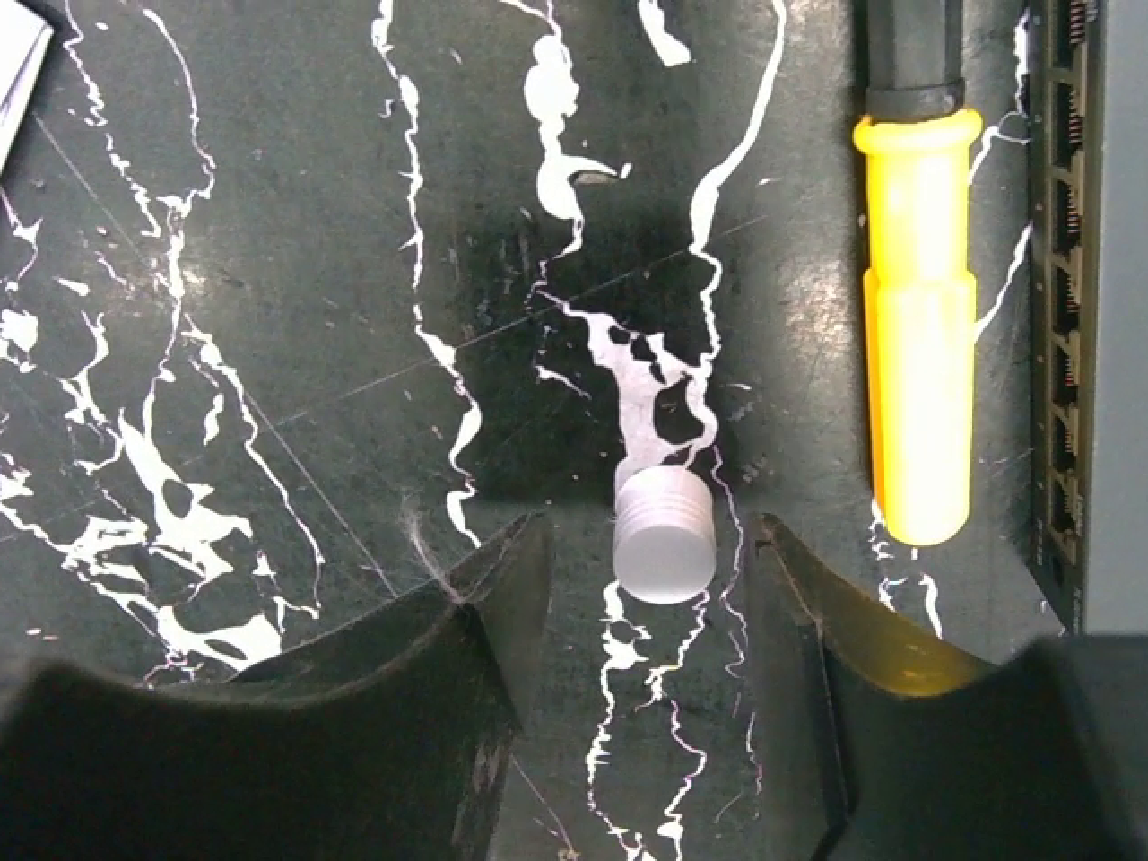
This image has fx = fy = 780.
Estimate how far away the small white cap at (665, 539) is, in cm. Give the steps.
Physical size ≈ 2.7 cm
Edges: (665, 467), (665, 603)
Size in the image = 603 - 467 = 136 px
Distance = focal length × physical size / size in the image = 780 × 2.7 / 136 = 15.5 cm
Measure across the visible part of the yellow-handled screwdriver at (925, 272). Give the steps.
Physical size ≈ 1.7 cm
Edges: (867, 272), (971, 272)
Size in the image = 971 - 867 = 104 px
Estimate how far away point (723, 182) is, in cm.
13.3
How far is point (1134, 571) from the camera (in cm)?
14.5
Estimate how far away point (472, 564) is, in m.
0.113
